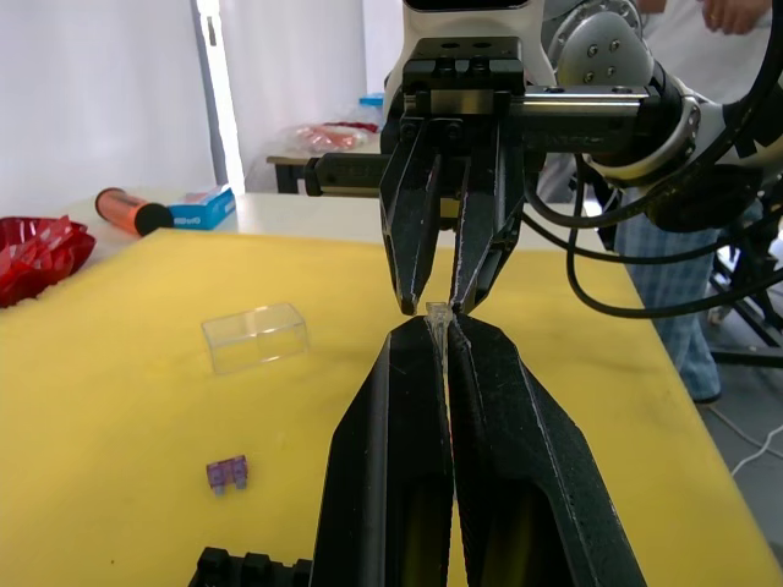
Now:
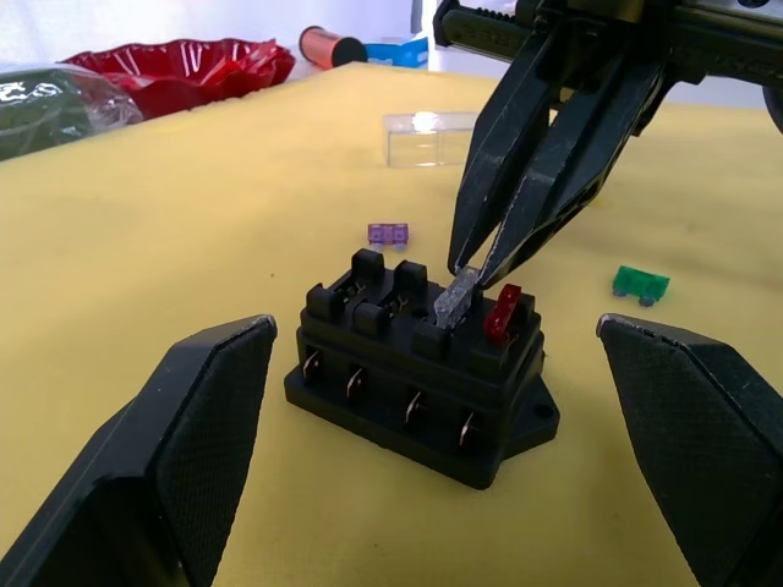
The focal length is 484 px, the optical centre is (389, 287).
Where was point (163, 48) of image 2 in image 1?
out of view
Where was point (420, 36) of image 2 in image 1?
[225, 188]
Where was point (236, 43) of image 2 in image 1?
[21, 222]
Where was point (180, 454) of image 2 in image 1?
on the gripper
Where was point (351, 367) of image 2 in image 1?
out of view
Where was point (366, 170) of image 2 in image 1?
[194, 384]
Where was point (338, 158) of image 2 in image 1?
[161, 372]
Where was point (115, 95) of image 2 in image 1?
out of view
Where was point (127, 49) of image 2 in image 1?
out of view
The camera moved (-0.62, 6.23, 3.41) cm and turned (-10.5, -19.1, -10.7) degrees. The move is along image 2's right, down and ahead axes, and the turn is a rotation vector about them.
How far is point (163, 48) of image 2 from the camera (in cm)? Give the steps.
In image 1: out of view, so can't triangulate
Depth ≈ 57.8 cm
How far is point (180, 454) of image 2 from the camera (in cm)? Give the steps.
In image 1: it moves with the camera, so can't triangulate
Depth ≈ 6.1 cm
